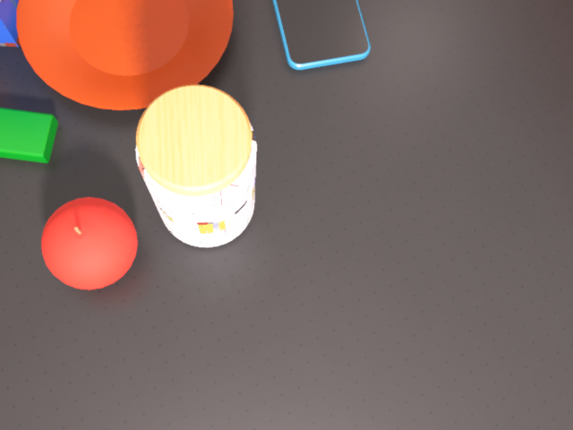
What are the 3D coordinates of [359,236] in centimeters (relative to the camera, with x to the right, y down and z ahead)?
(6.0, 1.7, 53.3)

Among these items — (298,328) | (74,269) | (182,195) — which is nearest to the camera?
(182,195)

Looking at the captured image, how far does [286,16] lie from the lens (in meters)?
0.578

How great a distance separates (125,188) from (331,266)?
180 millimetres

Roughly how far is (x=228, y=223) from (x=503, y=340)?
0.238 m

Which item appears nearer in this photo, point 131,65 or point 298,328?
point 298,328

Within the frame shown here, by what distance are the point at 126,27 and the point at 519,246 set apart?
38.6 centimetres

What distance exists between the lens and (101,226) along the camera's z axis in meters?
0.461

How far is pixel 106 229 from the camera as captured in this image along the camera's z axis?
18.19 inches

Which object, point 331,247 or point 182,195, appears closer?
point 182,195

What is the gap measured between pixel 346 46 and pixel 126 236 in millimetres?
257

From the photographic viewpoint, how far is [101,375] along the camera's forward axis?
0.491 m

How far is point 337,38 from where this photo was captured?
1.886 ft

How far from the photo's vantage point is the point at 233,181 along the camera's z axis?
1.327 feet

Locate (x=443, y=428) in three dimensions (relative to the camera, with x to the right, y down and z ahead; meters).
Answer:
(0.120, 0.162, 0.494)

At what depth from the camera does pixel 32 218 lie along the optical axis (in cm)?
52.2

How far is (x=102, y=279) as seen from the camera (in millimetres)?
468
